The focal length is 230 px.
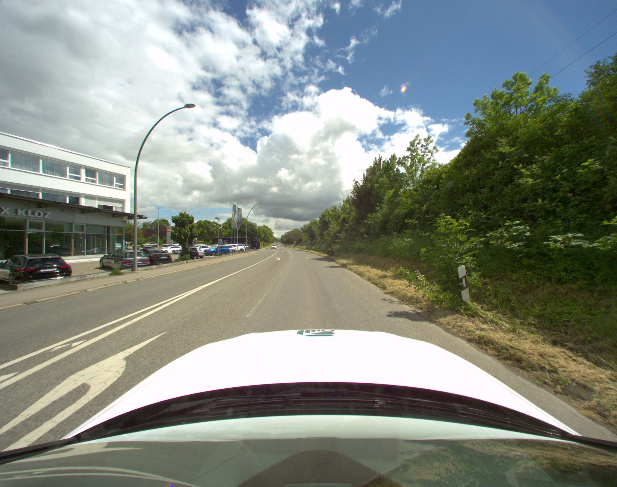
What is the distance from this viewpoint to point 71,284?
9367 mm

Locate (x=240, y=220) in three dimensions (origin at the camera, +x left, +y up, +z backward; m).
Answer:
(14.90, 4.40, -47.23)

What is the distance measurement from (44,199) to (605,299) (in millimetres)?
35769

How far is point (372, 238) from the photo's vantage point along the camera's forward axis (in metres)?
18.2

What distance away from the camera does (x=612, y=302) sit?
10.6ft

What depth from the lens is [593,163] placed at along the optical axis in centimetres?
426

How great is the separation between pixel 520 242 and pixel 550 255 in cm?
52

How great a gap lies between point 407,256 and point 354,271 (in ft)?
9.60

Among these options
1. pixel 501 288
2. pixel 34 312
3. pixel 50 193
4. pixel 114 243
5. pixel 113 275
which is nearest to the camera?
pixel 501 288

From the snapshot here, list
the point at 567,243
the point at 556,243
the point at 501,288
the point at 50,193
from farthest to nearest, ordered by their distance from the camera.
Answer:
the point at 50,193 > the point at 501,288 > the point at 556,243 > the point at 567,243

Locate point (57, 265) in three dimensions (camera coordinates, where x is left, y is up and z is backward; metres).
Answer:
(12.17, -1.11, -11.01)

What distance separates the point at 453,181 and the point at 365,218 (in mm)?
13926

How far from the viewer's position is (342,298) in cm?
636

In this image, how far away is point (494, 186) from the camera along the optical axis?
7.32 meters

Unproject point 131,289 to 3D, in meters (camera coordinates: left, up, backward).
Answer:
(6.83, -1.74, -8.68)

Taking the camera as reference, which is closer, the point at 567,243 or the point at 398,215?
the point at 567,243

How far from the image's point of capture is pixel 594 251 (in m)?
3.90

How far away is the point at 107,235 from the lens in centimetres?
2590

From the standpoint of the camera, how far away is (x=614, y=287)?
3.34m

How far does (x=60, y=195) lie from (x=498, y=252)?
114ft

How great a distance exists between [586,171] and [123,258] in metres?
21.1

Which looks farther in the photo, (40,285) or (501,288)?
(40,285)

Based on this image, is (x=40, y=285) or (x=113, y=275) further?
(x=113, y=275)
